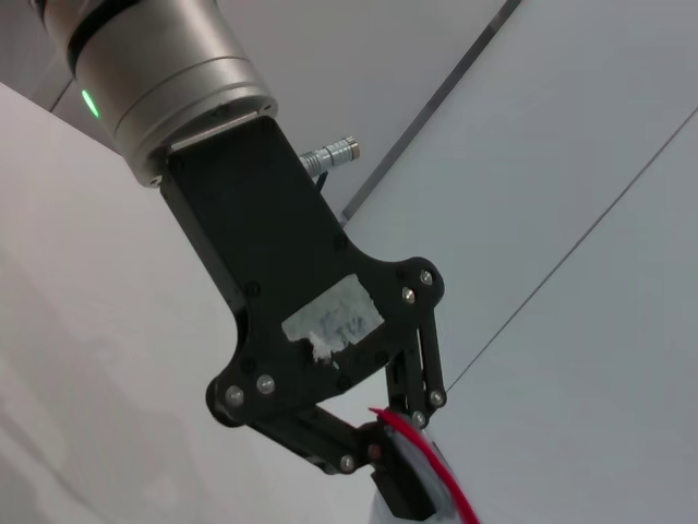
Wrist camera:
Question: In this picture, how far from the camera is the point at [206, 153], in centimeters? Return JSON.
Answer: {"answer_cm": 14.0}

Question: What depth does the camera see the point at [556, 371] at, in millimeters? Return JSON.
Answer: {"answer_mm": 461}

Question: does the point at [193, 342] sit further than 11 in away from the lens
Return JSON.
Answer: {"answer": true}

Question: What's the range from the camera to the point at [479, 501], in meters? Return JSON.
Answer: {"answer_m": 0.450}

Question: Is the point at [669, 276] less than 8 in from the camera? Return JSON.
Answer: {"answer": false}

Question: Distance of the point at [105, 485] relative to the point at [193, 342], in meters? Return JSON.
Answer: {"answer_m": 0.123}

